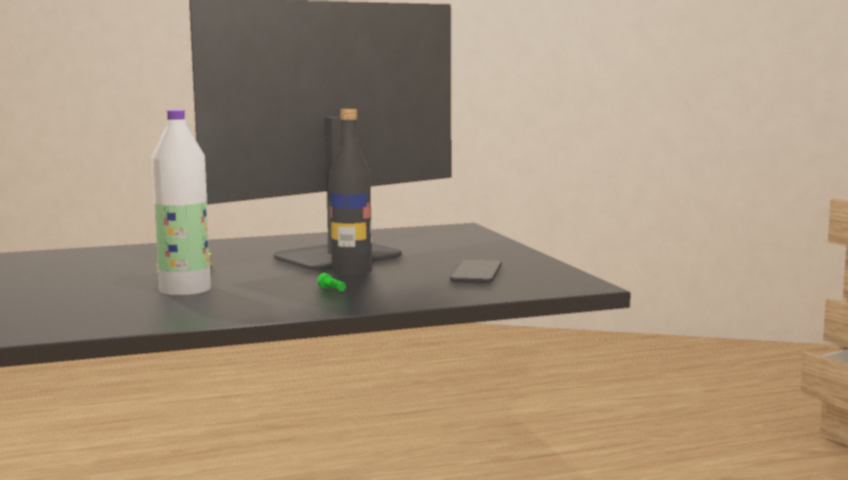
In the real scene, the bottle seen at (180,210) and the phone seen at (476,271) are separated by 0.5 metres, point to point.
Looking through the camera, the bolt seen at (330,283) is about 1.8 metres away.
The monitor seen at (300,89) sits 2.0 metres from the camera.
Measured point to point, the spot at (221,198) and the bolt seen at (330,283) are 0.3 metres apart.
The picture puts the bottle seen at (180,210) at a depth of 1.7 metres.
From the lens, the phone seen at (476,271) is about 1.9 metres away.
The nearer to the camera, of the spot at (179,199) and the spot at (314,408), is the spot at (179,199).
The spot at (159,235) sits 1.8 metres from the camera.
